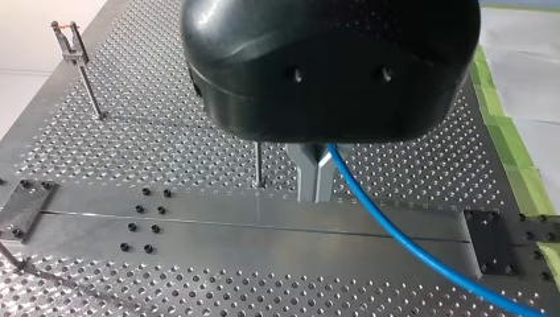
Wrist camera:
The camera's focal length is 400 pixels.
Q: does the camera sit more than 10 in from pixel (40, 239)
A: yes
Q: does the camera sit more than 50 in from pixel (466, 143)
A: no
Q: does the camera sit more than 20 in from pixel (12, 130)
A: yes
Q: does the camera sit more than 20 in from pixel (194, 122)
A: yes
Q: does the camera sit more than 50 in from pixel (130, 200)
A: no
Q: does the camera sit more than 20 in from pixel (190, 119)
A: yes
